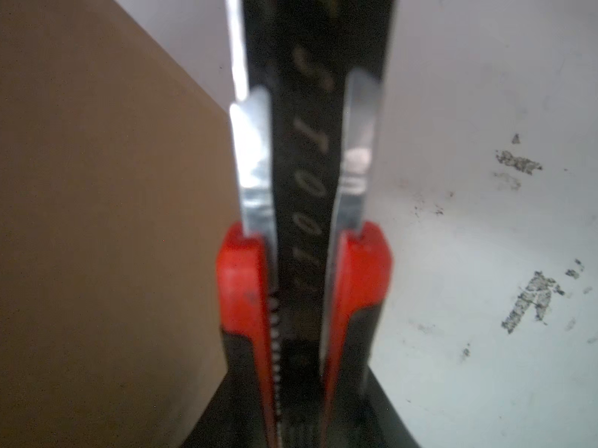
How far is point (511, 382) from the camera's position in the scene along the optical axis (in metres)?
0.18

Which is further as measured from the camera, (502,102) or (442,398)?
(442,398)

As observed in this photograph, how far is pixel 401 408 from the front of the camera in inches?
7.48

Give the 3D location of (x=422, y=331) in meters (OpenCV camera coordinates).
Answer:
(0.090, 0.073, 0.184)

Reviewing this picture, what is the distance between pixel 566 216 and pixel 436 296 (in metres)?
0.10

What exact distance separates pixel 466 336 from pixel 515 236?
7.5 centimetres

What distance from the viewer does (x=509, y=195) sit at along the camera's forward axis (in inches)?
6.77

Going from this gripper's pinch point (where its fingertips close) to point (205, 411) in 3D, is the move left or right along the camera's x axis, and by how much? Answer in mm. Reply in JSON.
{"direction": "left", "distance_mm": 20}

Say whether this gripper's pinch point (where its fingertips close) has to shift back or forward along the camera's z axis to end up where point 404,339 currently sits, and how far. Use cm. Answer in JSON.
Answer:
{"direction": "forward", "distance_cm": 9.0}

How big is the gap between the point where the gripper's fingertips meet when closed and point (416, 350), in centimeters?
13.0

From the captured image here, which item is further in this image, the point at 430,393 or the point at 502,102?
the point at 430,393

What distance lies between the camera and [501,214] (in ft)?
0.57

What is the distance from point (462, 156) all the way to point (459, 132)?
0.01 meters

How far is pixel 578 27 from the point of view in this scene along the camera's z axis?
161 mm

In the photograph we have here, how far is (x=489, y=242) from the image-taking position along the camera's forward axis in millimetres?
176

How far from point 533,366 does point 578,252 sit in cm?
8.2

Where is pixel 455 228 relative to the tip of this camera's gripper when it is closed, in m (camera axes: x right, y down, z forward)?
(0.110, -0.046, 0.081)

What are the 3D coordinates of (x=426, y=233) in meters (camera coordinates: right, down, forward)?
(0.090, 0.006, 0.177)

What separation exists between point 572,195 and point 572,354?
10.6 cm

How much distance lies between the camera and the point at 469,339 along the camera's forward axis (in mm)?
182

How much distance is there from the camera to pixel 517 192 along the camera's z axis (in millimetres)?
172

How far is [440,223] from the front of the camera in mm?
176

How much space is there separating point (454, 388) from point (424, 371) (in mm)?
25

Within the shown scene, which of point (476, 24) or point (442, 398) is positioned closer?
point (476, 24)

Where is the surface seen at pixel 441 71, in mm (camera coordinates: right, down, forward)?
(96, -96, 167)
